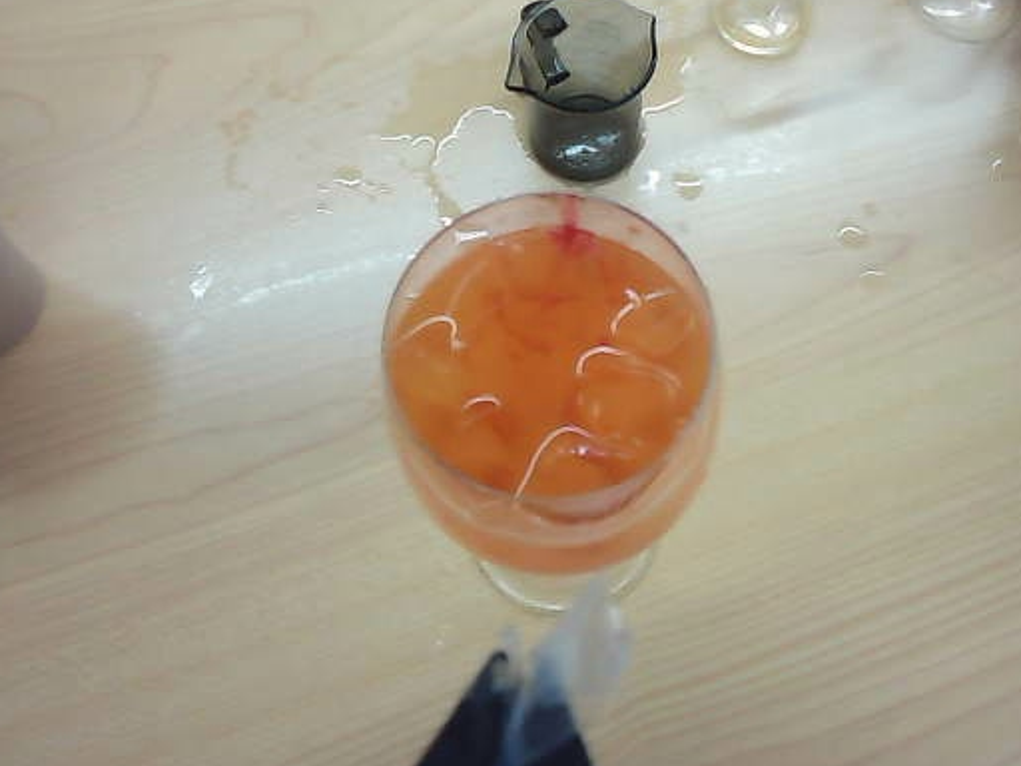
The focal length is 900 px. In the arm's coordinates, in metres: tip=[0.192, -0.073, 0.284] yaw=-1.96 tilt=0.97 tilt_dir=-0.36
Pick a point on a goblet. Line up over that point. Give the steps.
Goblet: pixel (549, 376)
Going straight down, the gripper lands at: (597, 755)
Offset right in the image ≈ -0.006 m
Offset up in the image ≈ 0.068 m
Image right, in the arm's axes = (cos(yaw), sin(yaw)) = (cos(-1.96), sin(-1.96)) = (-0.379, -0.925)
Image up, in the arm's axes = (-sin(yaw), cos(yaw)) = (0.925, -0.379)
Move = offset right × image right + offset up × image up = -0.006 × (-0.379, -0.925) + 0.068 × (0.925, -0.379) = (0.065, -0.020) m
New position = tip + move = (0.192, -0.073) + (0.065, -0.020) = (0.257, -0.093) m
Length of the move = √(0.065² + (-0.020)²) = 0.068 m
Already lined up (within 0.02 m)? 0.068 ≥ 0.02, so no
